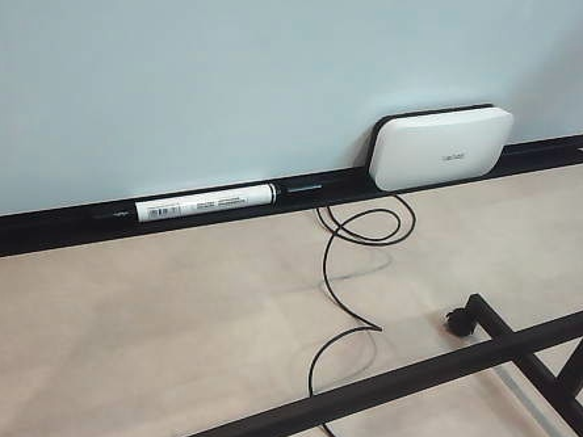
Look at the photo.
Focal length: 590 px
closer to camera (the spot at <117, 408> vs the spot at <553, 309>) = spot at <117, 408>
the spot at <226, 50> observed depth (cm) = 39.7
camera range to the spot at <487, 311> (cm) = 123.1
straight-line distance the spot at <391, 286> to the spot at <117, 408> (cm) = 67.7
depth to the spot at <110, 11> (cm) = 35.3
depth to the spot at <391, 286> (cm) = 140.6
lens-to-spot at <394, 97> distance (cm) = 48.2
